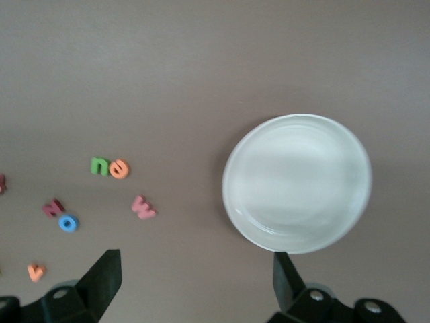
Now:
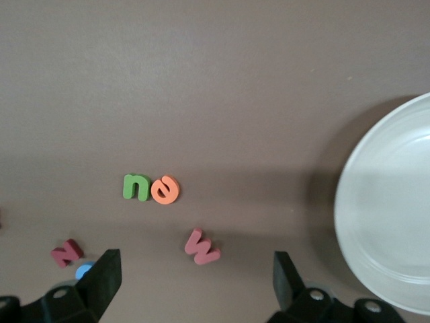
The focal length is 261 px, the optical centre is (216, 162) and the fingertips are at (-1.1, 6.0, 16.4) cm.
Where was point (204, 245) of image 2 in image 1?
[145, 206]
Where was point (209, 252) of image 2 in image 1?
[149, 211]
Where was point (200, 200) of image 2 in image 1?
[142, 177]
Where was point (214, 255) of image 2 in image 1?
[152, 213]
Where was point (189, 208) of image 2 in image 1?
[135, 182]
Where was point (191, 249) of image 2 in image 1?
[136, 209]
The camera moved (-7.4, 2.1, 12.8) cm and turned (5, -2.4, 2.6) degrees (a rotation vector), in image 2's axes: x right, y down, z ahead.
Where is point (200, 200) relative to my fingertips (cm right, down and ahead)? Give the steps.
Match in image 1: (142, 177)
Lens distortion: small
Without the rotation = (142, 177) rotated by (-5, 2.4, -2.6) degrees = (154, 203)
Parallax in x = 154 − 200 = -46 px
Pixels from centre = 154 − 216 = -62 px
Depth = (focal length × move right − pixels from centre × move ahead) / parallax = (261 × (-7.4) − (-62) × 12.8) / (-46) = (-1931.4 − (-793.6)) / (-46) = -1137.8 / (-46) = 24.7 cm
Right of the camera = (x − centre x) × depth / focal length = (200 − 216) × 24.7 / 261 = -1.5 cm
Down from the camera = (y − centre y) × depth / focal length = (200 − 162) × 24.7 / 261 = 3.6 cm
Offset = (right, down, depth) − fingertips = (-1.5, 3.6, 24.7) − (-1.1, 6.0, 16.4) = (-0.4, -2.4, 8.3) cm
Is that point where the fingertips would close? no
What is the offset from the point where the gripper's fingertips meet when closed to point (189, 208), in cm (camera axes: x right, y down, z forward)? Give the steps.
Match in image 1: (135, 182)
Lens distortion: small
Without the rotation = (135, 182) rotated by (-5, 2.4, -2.6) degrees = (148, 208)
Parallax in x = 148 − 189 = -41 px
Pixels from centre = 148 − 216 = -68 px
Depth = (focal length × move right − pixels from centre × move ahead) / parallax = (261 × (-7.4) − (-68) × 12.8) / (-41) = (-1931.4 − (-870.4)) / (-41) = -1061 / (-41) = 25.9 cm
Right of the camera = (x − centre x) × depth / focal length = (189 − 216) × 25.9 / 261 = -2.7 cm
Down from the camera = (y − centre y) × depth / focal length = (208 − 162) × 25.9 / 261 = 4.6 cm
Offset = (right, down, depth) − fingertips = (-2.7, 4.6, 25.9) − (-1.1, 6.0, 16.4) = (-1.6, -1.4, 9.5) cm
Is that point where the fingertips would close? no
